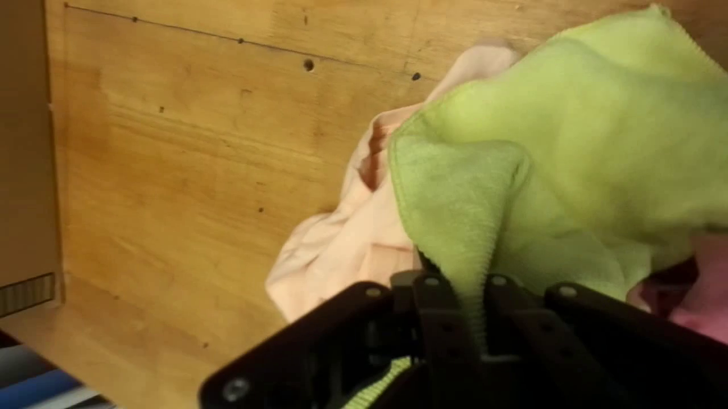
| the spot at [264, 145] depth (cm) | 36.6 |
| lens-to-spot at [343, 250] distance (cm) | 28.8 |
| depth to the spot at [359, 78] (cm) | 32.0 |
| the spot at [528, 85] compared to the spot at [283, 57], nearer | spot at [528, 85] |
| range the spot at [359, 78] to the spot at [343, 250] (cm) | 13.3 |
